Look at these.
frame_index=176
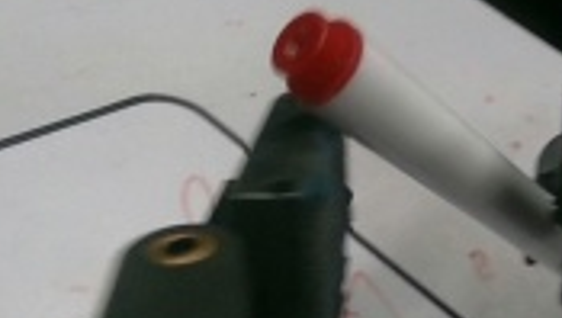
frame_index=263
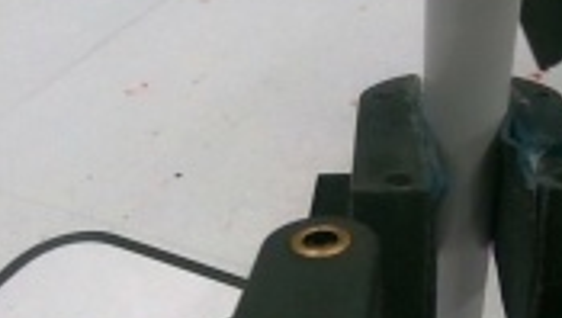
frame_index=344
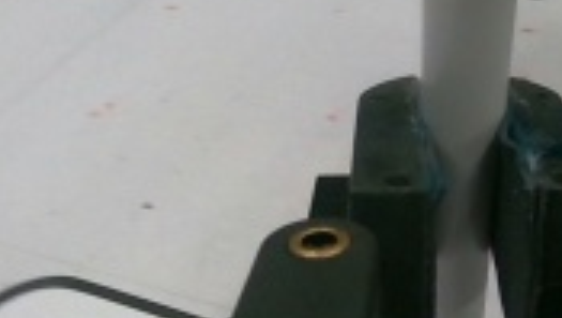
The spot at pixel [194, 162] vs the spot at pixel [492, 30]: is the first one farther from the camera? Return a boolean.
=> True
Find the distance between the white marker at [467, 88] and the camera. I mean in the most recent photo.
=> The white marker at [467, 88] sits about 2.8 inches away.
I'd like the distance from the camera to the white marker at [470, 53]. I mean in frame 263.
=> The depth is 2.7 inches.
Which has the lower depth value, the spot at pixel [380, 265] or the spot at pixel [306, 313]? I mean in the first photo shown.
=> The spot at pixel [306, 313], by the look of it.
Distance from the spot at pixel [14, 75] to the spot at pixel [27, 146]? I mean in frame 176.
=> Roughly 1.6 inches.
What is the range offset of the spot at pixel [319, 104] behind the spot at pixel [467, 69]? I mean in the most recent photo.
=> Looks like 7.2 inches.
